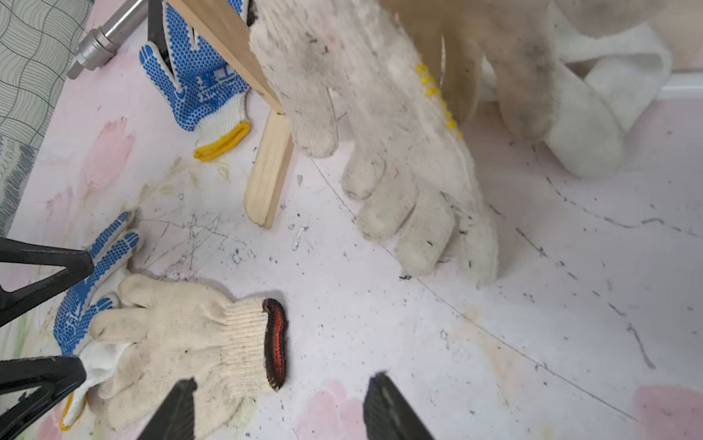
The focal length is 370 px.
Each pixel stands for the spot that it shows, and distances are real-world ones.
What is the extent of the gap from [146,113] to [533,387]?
1.587 ft

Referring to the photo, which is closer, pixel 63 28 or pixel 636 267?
pixel 636 267

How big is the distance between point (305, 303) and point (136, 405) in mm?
200

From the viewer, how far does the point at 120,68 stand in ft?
1.699

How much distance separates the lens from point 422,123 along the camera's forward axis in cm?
14.3

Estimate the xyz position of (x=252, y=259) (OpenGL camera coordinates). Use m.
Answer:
(-0.090, -0.032, -0.321)

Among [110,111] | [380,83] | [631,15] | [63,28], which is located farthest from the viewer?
[63,28]

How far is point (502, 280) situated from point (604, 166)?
0.255ft

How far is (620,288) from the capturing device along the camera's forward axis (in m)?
0.223

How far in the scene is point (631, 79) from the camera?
222 millimetres

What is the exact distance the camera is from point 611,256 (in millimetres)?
227

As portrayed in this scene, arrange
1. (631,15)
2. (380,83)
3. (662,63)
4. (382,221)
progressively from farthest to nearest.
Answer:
(382,221), (662,63), (631,15), (380,83)

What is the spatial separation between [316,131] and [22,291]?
8.37 inches

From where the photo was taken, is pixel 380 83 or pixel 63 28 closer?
pixel 380 83

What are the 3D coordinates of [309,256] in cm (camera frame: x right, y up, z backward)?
(-3.6, -2.6, -29.9)

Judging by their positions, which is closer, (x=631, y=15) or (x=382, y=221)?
(x=631, y=15)

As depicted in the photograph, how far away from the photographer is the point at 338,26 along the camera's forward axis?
114 millimetres

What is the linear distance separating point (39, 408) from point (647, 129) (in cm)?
33.7

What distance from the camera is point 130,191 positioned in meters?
0.421

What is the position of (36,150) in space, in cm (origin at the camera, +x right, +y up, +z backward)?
(-61.0, 12.3, -60.4)

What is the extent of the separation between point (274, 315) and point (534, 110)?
21.4cm

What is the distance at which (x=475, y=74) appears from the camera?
0.727 ft

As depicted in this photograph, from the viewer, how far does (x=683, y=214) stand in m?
0.221
